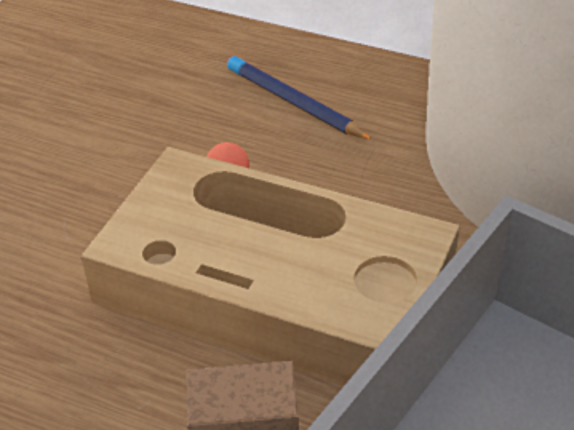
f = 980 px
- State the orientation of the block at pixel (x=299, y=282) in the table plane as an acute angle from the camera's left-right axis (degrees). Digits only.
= 23
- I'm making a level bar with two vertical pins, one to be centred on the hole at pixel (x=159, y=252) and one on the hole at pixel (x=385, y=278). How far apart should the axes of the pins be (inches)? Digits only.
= 4.3
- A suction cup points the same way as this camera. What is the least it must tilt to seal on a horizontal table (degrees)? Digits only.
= 46
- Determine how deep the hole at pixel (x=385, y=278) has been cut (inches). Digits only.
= 0.2
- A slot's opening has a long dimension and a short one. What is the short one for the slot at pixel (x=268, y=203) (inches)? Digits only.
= 1.2
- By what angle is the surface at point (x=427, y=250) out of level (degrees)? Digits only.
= 0
